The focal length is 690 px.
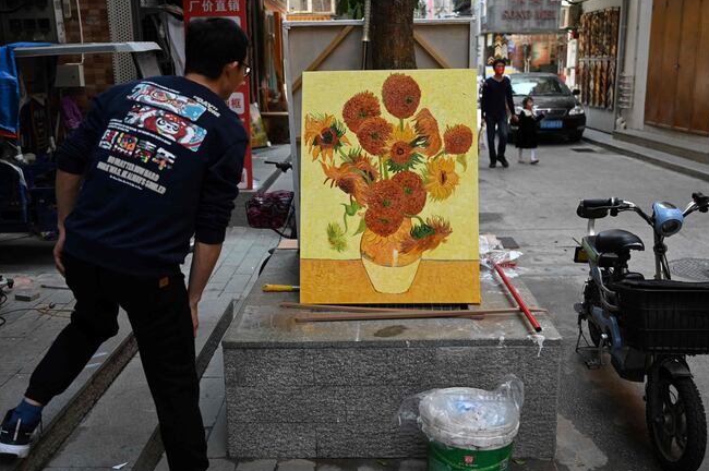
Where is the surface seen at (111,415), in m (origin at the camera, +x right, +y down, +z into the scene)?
(-1.24, 0.92, 3.57)

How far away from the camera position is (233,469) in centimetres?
323

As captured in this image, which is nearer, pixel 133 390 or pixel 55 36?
pixel 133 390

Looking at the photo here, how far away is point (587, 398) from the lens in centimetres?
422

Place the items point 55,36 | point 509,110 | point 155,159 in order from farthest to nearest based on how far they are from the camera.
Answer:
point 509,110
point 55,36
point 155,159

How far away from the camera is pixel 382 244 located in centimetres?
348

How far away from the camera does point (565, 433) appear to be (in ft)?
12.5

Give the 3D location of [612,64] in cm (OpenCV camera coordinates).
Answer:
(683, -452, 1813)

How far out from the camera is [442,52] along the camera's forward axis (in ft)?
14.1

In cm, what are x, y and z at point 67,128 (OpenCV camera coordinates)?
(-312, -117, 755)

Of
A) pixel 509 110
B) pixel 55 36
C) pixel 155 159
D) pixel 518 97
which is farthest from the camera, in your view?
pixel 518 97

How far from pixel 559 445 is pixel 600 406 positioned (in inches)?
22.6

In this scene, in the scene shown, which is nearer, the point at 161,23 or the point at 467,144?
the point at 467,144

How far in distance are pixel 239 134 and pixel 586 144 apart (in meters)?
15.8

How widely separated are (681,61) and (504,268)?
12644 millimetres

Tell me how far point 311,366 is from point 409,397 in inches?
18.4

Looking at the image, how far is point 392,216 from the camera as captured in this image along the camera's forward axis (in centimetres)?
349

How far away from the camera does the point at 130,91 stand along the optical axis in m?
2.64

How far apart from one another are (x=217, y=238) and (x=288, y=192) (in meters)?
2.30

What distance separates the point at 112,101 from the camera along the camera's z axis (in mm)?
2639

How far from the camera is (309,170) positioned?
3.51 metres

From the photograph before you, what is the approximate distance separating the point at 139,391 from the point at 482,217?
19.8ft

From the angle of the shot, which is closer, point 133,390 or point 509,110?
point 133,390
